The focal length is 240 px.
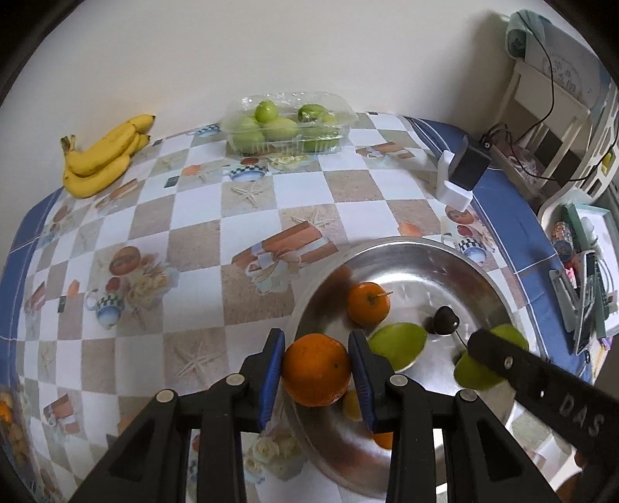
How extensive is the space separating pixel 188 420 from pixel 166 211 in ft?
0.897

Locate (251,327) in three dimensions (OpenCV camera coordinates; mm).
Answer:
(-55, 49, 201)

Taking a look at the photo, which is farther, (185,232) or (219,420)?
(185,232)

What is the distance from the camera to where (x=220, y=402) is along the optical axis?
65mm

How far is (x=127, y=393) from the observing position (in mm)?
156

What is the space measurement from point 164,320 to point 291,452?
16.7 centimetres

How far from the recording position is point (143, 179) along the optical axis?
0.940 feet

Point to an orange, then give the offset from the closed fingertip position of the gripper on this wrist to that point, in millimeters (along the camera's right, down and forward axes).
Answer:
(315,369), offset (1, 9, -30)

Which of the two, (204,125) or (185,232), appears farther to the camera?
(204,125)

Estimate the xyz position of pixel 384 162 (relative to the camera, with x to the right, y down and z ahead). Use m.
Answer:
(0.107, -0.166, 0.321)

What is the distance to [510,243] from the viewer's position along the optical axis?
0.884 ft

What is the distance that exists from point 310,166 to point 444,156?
0.715 ft

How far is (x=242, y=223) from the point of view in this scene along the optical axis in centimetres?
25.1

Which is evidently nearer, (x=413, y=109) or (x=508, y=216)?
(x=508, y=216)

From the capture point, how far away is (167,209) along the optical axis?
257mm

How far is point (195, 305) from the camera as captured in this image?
205mm

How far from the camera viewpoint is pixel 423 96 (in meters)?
0.375

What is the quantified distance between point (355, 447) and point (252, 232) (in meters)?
0.229
